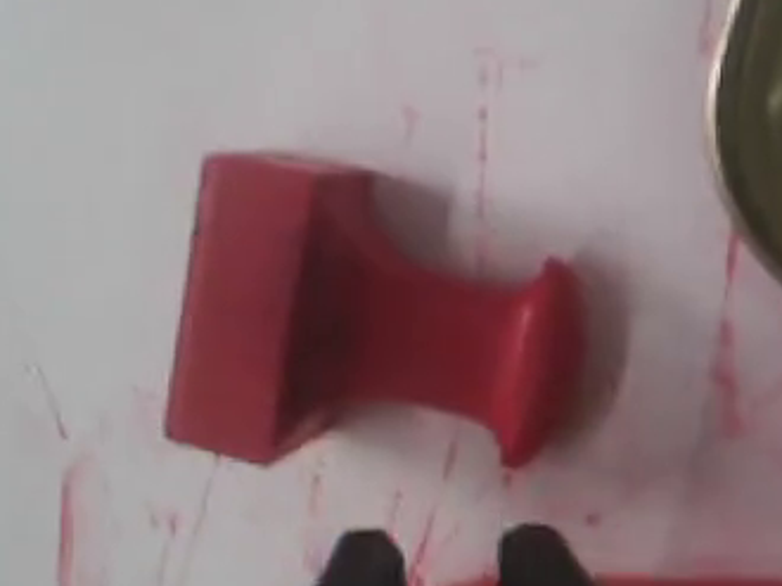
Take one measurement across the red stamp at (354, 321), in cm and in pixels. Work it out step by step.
True span ≈ 5.5 cm
Opposite edges: (185, 296), (583, 357)
Span in pixels = sqrt((583 - 185)^2 + (357 - 296)^2) = 403 px
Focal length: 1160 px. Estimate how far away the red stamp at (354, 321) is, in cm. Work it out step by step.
Depth = focal length * true span / span in pixels = 1160 * 5.5 / 403 = 15.8 cm
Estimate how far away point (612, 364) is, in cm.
15.9
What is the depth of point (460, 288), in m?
0.161
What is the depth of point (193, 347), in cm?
15.9
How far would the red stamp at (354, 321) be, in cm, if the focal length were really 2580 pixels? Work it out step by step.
Depth = focal length * true span / span in pixels = 2580 * 5.5 / 403 = 35.2 cm
